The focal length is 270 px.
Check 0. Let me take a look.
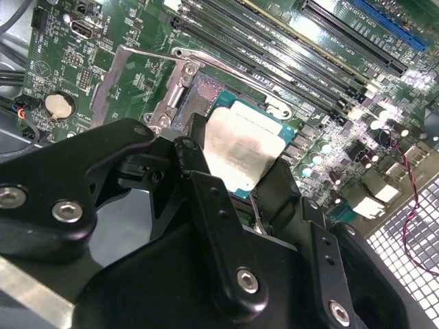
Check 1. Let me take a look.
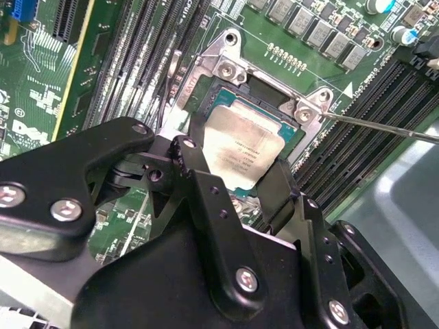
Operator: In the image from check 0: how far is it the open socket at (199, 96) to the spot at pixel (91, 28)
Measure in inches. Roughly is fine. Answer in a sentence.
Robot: They're about 3 inches apart.
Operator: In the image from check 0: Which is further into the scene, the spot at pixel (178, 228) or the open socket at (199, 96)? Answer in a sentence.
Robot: My answer is the open socket at (199, 96).
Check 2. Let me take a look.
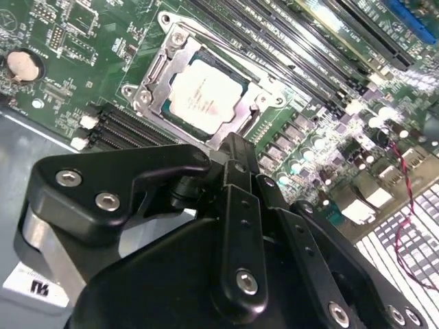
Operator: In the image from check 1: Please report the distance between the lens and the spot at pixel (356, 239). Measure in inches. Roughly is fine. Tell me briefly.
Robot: 4 inches from the camera.
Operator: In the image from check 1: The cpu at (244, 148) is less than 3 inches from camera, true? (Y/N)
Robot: N.
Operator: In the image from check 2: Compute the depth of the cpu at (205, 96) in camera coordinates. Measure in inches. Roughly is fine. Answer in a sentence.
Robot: The depth is 8 inches.
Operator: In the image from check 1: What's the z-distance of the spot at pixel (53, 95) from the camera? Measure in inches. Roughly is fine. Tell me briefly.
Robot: 6 inches from the camera.
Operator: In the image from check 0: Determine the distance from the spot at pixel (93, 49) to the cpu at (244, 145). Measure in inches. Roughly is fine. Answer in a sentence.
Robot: The distance is about 5 inches.
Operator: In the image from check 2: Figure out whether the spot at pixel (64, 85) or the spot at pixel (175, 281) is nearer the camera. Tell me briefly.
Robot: The spot at pixel (175, 281), I think.
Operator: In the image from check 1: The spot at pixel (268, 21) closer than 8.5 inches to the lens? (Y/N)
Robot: Y.
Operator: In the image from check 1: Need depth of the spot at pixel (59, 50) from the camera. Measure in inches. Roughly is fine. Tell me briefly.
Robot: Somewhere near 5 inches.
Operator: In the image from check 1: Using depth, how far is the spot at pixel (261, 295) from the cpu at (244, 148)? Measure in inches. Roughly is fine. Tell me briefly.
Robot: Around 4 inches.
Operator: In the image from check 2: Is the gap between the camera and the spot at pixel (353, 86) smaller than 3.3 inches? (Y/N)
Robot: N.
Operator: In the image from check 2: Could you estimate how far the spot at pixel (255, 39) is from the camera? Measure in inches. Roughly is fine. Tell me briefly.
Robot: Approximately 7 inches.
